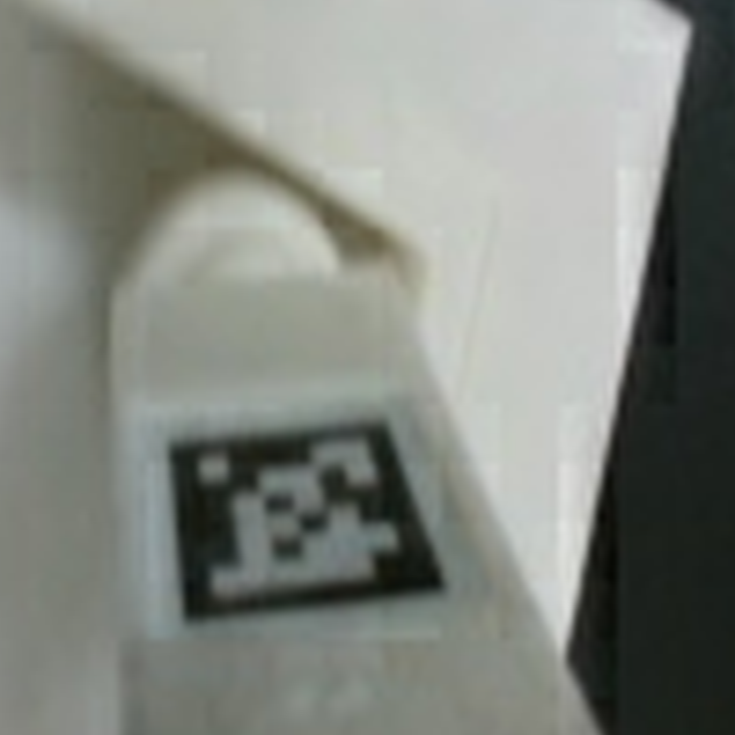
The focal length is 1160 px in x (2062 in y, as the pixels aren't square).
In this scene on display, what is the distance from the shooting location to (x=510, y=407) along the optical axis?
148 mm

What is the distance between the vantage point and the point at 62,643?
0.165 metres

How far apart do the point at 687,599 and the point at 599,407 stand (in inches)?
1.84

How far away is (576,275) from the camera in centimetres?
14.9

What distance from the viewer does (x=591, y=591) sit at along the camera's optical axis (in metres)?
0.185

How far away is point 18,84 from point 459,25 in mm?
61

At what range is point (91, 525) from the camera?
0.164 meters

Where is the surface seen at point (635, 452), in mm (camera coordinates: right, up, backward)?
(41, -7, -185)

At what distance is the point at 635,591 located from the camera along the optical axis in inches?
7.34

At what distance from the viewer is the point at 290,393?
0.104m

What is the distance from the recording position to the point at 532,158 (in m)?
0.146

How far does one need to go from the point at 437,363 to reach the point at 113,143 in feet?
0.164

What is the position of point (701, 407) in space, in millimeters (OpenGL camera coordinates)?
(52, -4, -187)

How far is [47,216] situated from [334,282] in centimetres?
4.5

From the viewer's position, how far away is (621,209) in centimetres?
14.9

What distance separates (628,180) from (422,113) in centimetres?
2.7

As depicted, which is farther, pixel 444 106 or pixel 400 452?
pixel 444 106

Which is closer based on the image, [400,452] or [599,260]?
[400,452]

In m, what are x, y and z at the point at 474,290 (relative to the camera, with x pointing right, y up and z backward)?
(0.013, 0.005, -0.146)
